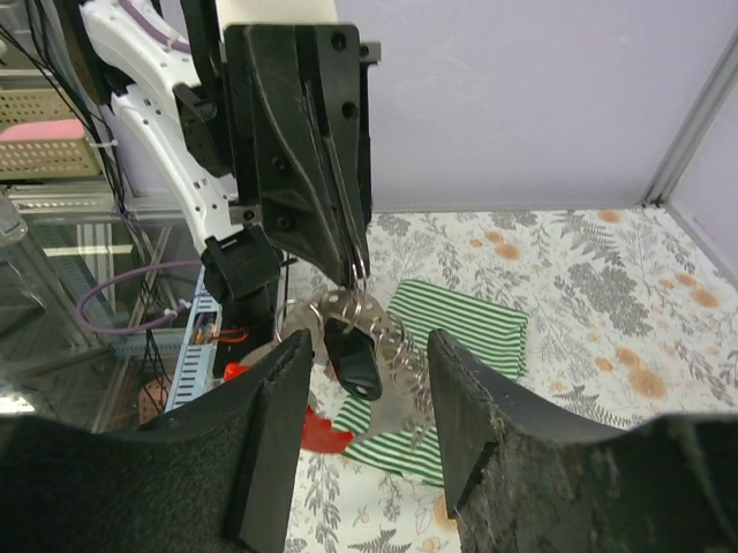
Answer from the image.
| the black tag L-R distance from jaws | Left: 0.3 inches. |
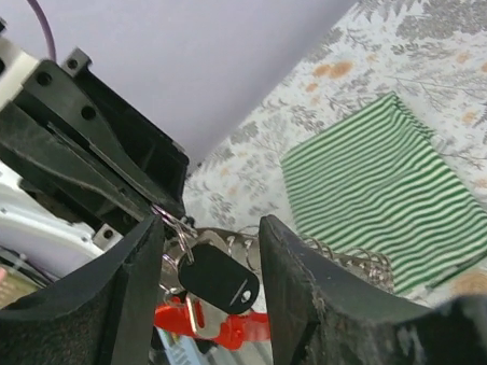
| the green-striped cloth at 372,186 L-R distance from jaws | Right: 7.5 inches. |
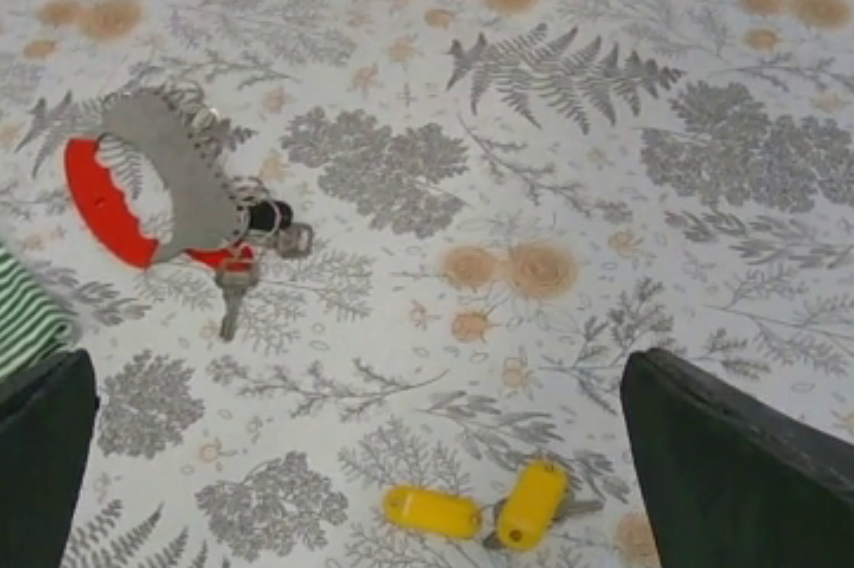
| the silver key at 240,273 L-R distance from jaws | Left: 2.9 inches. |
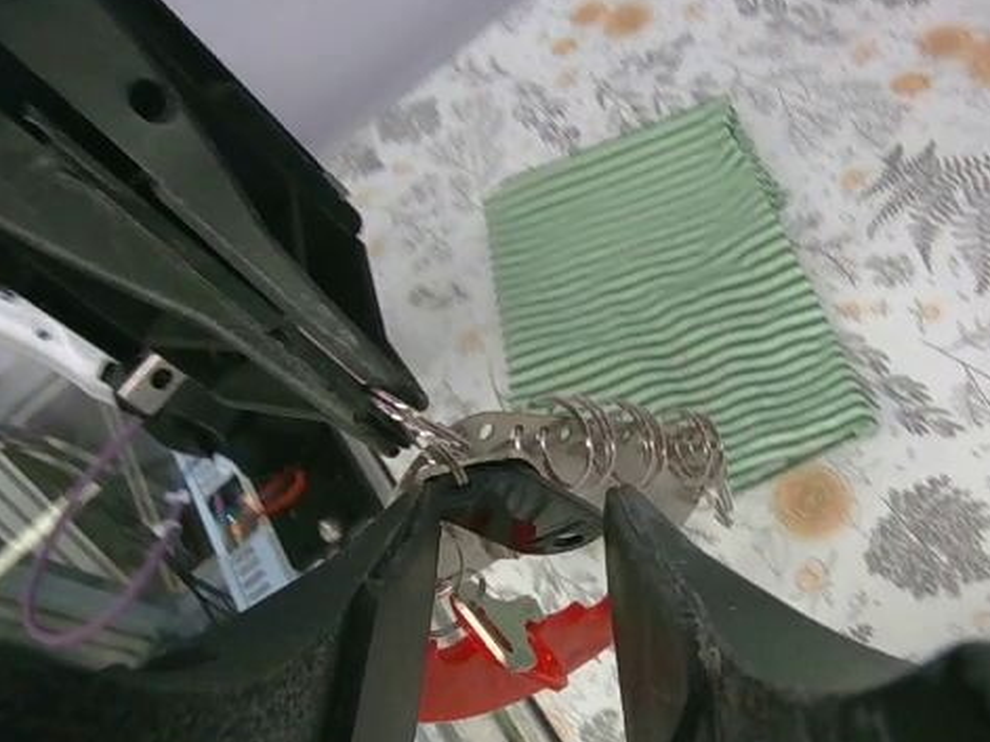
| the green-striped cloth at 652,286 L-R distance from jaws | Right: 3.1 inches. |
